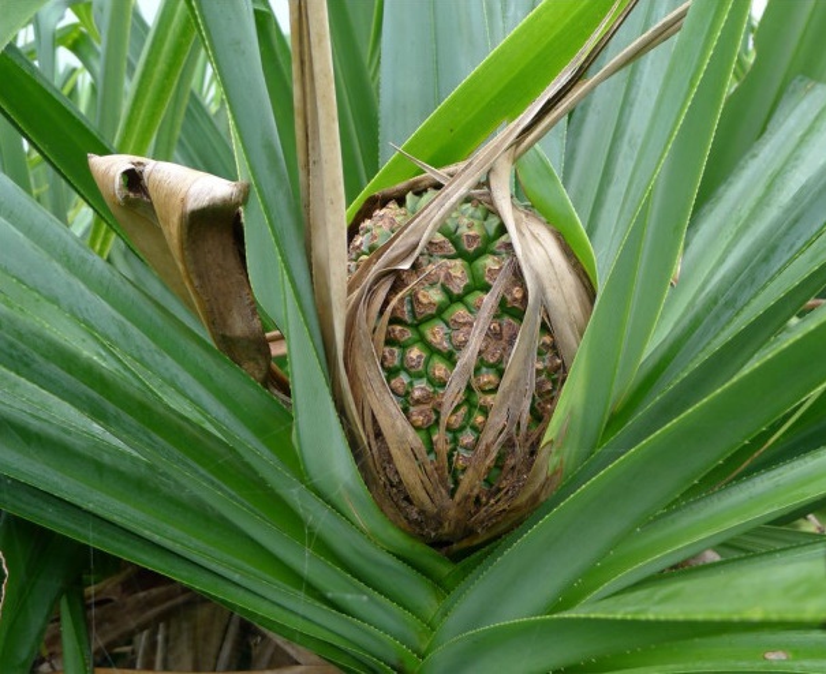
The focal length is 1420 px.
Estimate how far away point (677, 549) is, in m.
0.705
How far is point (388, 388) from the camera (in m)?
0.783
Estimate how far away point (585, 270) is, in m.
0.821
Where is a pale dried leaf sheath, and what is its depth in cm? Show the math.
Position in the image: (197, 246)
Opposite edges: (139, 158), (268, 377)
Size in the image = sqrt((268 - 139)^2 + (377 - 158)^2) = 254 px
Physical size: about 13.8 cm
Distance = focal length * physical size / size in the image = 1420 * 13.8 / 254 = 77.1 cm
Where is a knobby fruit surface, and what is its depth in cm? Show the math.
Position in the image: (436, 359)
Opposite edges: (433, 190), (471, 536)
Size in the image = sqrt((471 - 433)^2 + (536 - 190)^2) = 348 px
Physical size: about 19.7 cm
Distance = focal length * physical size / size in the image = 1420 * 19.7 / 348 = 80.4 cm
